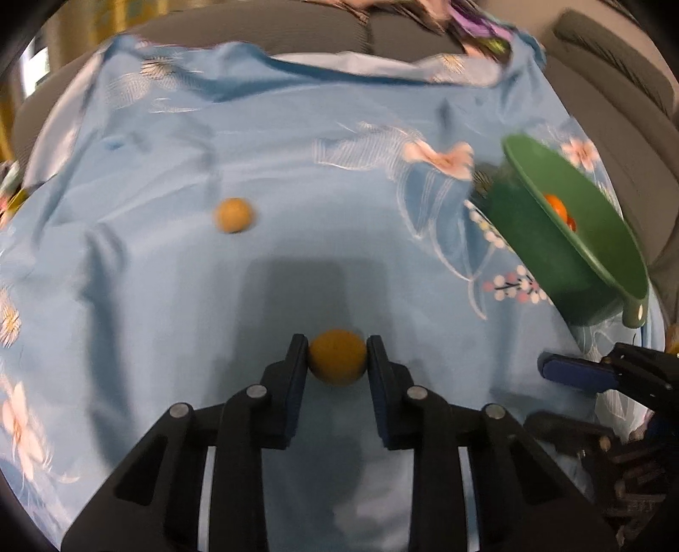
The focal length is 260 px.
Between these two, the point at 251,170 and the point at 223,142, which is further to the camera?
the point at 223,142

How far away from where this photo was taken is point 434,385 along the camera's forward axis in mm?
129

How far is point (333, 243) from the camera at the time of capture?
0.576 feet

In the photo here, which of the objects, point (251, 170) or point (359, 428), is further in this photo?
point (251, 170)

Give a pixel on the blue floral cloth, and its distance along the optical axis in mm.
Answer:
[296, 178], 187 mm

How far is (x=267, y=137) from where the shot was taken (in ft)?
0.76

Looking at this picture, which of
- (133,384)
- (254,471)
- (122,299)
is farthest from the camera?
(122,299)

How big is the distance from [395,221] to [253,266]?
108mm

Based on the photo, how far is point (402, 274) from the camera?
0.555ft

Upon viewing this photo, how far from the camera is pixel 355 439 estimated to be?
111 millimetres

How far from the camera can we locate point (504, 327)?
142mm

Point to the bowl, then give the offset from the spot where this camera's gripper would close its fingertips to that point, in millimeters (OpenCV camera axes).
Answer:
[534, 237], offset (131, -62, 7)

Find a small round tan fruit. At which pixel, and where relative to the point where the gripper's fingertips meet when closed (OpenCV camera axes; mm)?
[337,358], offset (-1, -2, -28)

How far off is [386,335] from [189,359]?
0.370 ft

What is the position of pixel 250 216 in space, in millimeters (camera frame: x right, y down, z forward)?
(-61, -41, 166)

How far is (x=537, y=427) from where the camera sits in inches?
3.45

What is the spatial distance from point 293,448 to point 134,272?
0.509ft

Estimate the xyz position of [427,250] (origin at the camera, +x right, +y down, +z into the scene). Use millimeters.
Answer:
(64, -20, 183)

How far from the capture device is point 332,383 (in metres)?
0.10

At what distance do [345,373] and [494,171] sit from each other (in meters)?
0.32
